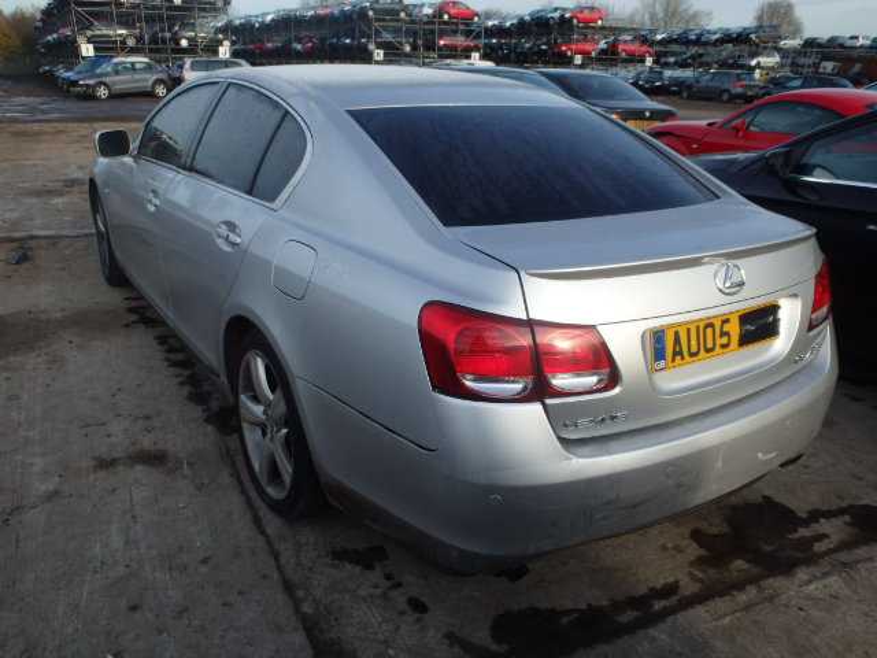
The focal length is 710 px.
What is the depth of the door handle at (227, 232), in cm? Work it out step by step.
Endpoints: (214, 234), (241, 234)
Real size: about 8.5 cm
Apparent size = 241 - 214 = 27 px
Depth = focal length * real size / apparent size = 710 * 8.5 / 27 = 223.5 cm
